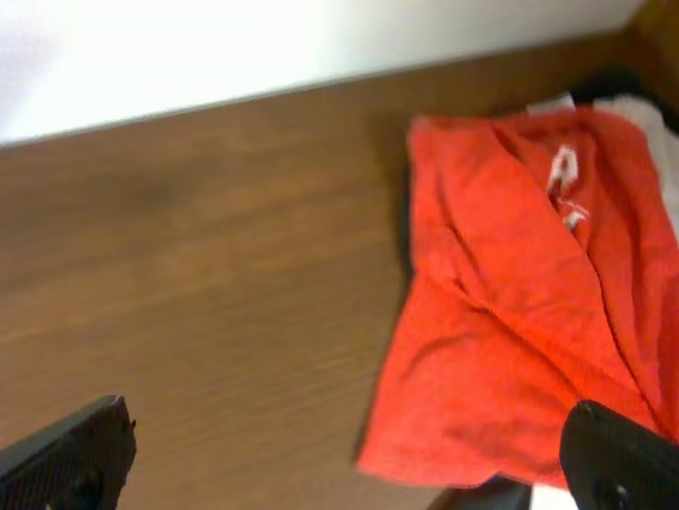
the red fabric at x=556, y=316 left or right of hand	right
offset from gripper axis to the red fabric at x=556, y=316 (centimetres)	right: 13.1, then down: 8.4
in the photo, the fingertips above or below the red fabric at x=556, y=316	below
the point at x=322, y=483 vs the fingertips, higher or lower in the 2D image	lower
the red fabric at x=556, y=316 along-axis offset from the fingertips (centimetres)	17.4
